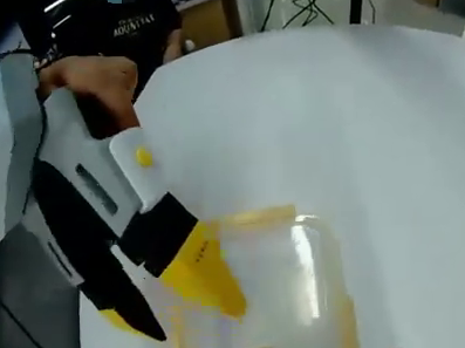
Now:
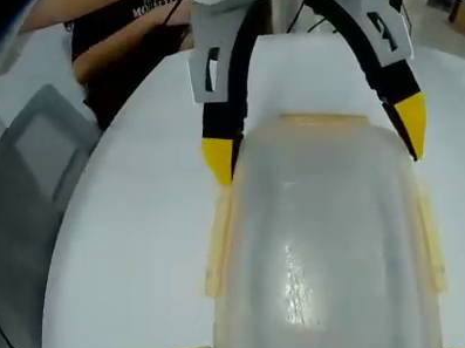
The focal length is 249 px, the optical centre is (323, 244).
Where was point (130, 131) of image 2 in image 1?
[145, 132]
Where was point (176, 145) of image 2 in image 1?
[194, 133]
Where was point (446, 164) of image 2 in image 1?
[417, 116]
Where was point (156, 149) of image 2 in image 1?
[176, 139]
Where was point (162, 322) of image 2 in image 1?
hidden
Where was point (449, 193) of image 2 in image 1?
[421, 136]
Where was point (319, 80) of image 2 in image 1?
[303, 67]
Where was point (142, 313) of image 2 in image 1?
hidden
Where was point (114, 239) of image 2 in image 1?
hidden
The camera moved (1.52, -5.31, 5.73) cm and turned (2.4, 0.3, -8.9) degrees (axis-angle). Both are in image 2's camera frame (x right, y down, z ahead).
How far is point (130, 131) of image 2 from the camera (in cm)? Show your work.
Match in image 1: (145, 132)
Lens distortion: too large to triangulate
Estimated depth ≈ 25.0 cm
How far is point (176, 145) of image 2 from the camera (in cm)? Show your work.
Match in image 1: (194, 133)
Lens distortion: too large to triangulate
Estimated depth ≈ 23.4 cm
